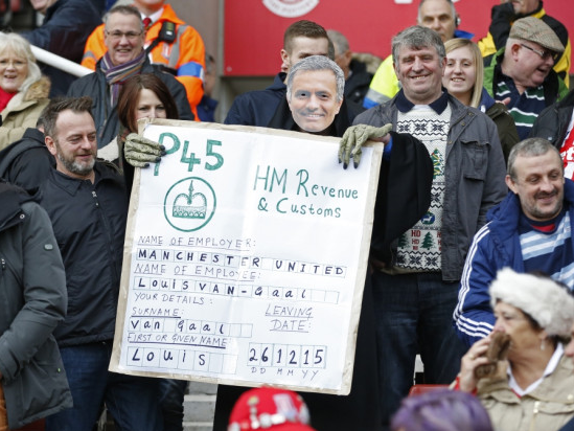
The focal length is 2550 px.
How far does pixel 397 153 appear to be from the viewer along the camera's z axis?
1220 centimetres

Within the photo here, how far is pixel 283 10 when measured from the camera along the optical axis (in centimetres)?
2519

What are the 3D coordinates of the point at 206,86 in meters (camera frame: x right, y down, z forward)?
(-0.70, -1.12, 22.01)

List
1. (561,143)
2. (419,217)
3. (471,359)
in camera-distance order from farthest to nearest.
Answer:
(561,143) > (419,217) > (471,359)

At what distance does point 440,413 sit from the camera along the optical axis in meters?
7.67

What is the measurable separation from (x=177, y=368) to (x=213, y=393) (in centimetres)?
452

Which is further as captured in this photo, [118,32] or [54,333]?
[118,32]

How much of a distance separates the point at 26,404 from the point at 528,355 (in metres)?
2.65

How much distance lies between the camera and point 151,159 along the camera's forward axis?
12132 millimetres

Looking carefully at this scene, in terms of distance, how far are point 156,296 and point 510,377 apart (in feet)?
7.47

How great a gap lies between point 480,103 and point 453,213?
2.43m

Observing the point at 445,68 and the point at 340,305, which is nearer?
the point at 340,305

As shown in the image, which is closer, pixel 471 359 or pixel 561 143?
pixel 471 359

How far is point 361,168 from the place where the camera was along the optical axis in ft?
39.4

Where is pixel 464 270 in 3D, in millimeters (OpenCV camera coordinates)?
(846, 261, 12132)

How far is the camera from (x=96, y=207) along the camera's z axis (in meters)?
13.1

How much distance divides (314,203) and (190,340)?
870 mm

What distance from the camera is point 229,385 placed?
12.1 metres

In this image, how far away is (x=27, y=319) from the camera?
1177 centimetres

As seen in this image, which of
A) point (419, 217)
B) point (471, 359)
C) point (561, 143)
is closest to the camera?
point (471, 359)

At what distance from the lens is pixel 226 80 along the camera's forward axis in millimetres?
26085

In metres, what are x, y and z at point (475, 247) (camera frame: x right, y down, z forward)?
(0.90, 0.15, 12.15)

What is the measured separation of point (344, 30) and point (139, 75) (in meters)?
10.8
